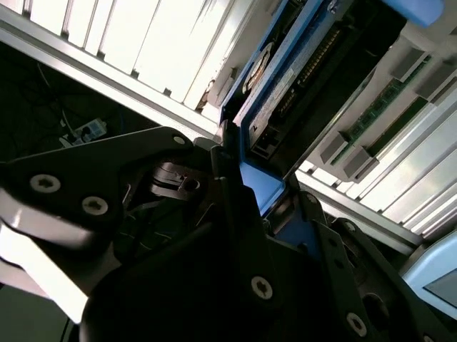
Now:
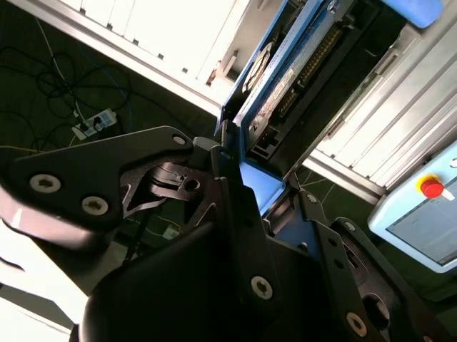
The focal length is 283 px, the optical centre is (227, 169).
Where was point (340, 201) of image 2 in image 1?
hidden
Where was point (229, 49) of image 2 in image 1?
[225, 66]
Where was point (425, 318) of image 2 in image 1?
on the gripper
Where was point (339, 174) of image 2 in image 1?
[364, 220]
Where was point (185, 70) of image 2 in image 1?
[168, 91]
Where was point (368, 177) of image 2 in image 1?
[401, 224]
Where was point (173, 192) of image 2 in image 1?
moved
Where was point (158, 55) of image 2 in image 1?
[132, 72]
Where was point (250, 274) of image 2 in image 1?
on the gripper
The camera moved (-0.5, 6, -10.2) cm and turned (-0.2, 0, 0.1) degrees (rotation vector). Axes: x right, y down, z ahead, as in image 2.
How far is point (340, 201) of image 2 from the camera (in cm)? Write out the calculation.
Same point in image 1: hidden, so can't triangulate
Estimated depth ≈ 156.4 cm
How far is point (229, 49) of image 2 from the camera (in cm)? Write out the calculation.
Same point in image 1: (225, 66)
Lens distortion: small
Without the rotation = (225, 66) rotated by (0.2, 0, -0.1) degrees = (225, 65)
Parallax in y = 65 - 49 = 16 px
Pixels from centre = 65 - 169 = -104 px
Depth = (focal length · move down - pixels from centre · move ahead) / parallax = (283 · 6 - (-104) · (-10.2)) / 16 = (1698 - 1060.8) / 16 = 637.2 / 16 = 39.8 cm
